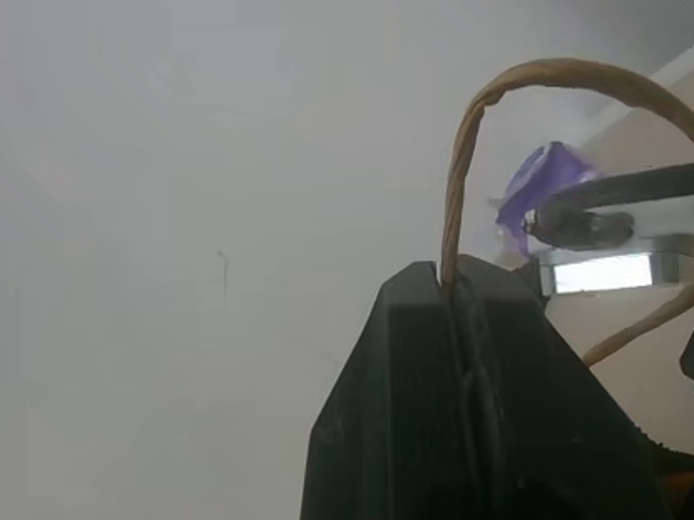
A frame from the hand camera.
**Question:** Now determine: pixel (x=564, y=372) or pixel (x=213, y=244), which is farther from the camera?
**Answer:** pixel (x=213, y=244)

**Question:** Now determine: pixel (x=599, y=248) or pixel (x=226, y=275), which is farther from the camera?
**Answer:** pixel (x=226, y=275)

**Question:** Now determine: pixel (x=684, y=236) or pixel (x=427, y=372), which is farther from the camera?
**Answer:** pixel (x=684, y=236)

**Question:** At what distance from the camera does pixel (x=495, y=320) appear?
**Answer:** around 0.073 metres

**Question:** How far from pixel (x=226, y=275) is pixel (x=213, y=244)?
**Answer:** around 0.036 metres

